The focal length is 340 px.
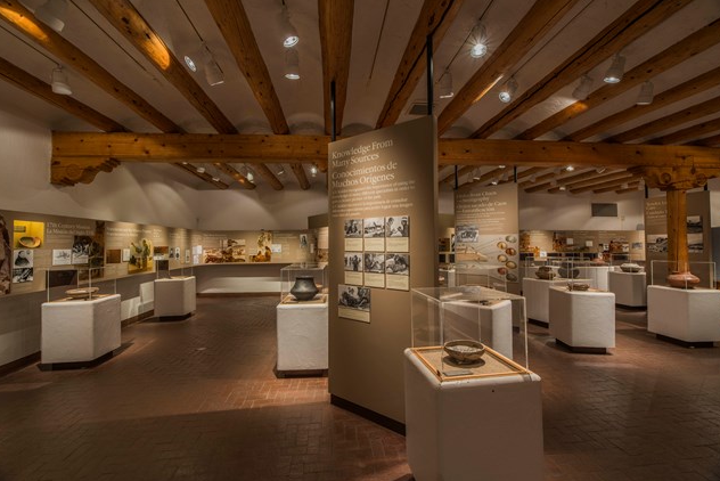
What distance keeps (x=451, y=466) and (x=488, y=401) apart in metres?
0.37

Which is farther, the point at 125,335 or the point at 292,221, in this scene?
the point at 292,221

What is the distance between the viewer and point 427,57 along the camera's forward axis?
283 centimetres

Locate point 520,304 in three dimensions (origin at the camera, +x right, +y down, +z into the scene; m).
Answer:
(0.95, 0.38, 2.00)

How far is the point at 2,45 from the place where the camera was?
324 cm

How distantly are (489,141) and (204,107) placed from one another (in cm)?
441

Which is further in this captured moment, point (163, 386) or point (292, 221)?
point (292, 221)

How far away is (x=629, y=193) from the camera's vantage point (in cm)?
1179

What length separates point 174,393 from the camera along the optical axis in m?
3.63

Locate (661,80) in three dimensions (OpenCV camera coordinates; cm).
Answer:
(359, -191, 400)

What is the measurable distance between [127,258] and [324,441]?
5900 mm

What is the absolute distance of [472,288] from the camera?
92.1 inches

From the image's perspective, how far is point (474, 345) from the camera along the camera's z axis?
85.1 inches

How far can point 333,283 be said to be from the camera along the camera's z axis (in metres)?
3.35

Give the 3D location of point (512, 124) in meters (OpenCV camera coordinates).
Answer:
(2.54, -1.93, 5.61)

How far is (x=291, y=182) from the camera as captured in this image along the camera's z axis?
34.1ft

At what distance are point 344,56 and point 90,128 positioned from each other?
4.67 m

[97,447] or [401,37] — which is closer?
[97,447]

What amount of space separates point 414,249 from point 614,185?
10.7 metres

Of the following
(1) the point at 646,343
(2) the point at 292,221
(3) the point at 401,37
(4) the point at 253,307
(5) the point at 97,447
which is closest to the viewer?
(5) the point at 97,447

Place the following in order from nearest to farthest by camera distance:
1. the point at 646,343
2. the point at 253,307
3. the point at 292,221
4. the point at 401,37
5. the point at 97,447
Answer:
the point at 97,447 < the point at 401,37 < the point at 646,343 < the point at 253,307 < the point at 292,221

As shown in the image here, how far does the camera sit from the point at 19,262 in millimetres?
4327

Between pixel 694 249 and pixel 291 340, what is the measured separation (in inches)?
343
